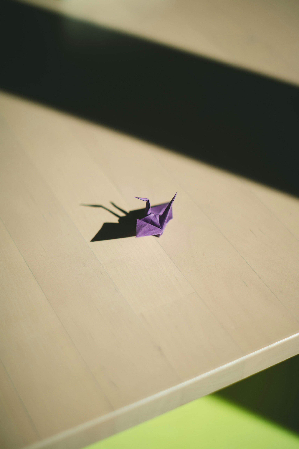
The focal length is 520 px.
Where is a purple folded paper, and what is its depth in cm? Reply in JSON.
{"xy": [154, 218], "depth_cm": 44.4}
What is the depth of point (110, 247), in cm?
44.9
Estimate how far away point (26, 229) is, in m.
0.452
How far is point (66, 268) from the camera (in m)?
0.432
